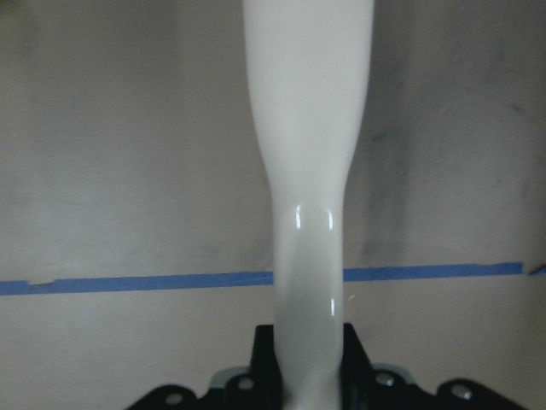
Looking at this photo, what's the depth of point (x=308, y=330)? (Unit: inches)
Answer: Approx. 5.0 in.
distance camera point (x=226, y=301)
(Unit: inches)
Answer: Approx. 10.6 in.
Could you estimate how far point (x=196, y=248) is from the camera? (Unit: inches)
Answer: Approx. 10.1 in.
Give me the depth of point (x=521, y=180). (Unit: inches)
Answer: Approx. 10.7 in.
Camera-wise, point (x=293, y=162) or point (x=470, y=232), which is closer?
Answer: Point (x=293, y=162).
